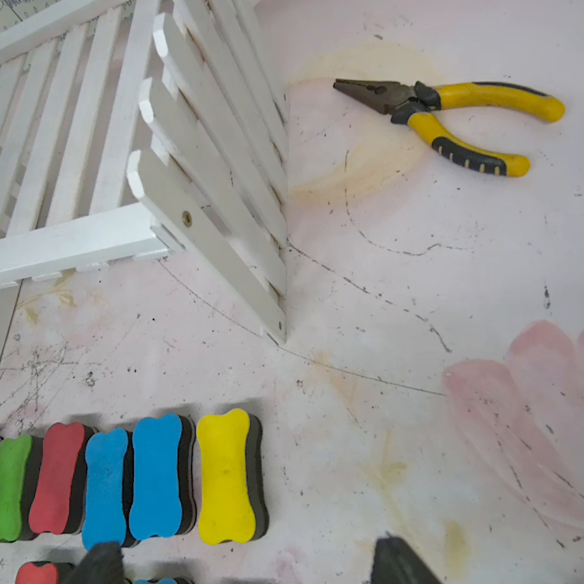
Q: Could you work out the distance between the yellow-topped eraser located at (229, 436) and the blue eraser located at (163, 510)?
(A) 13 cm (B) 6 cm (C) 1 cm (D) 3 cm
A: B
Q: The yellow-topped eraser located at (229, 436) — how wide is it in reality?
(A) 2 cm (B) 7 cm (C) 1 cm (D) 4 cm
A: D
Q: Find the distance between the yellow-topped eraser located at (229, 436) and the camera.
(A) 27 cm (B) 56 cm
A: A
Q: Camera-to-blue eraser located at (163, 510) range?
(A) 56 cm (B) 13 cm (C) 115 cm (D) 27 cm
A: D
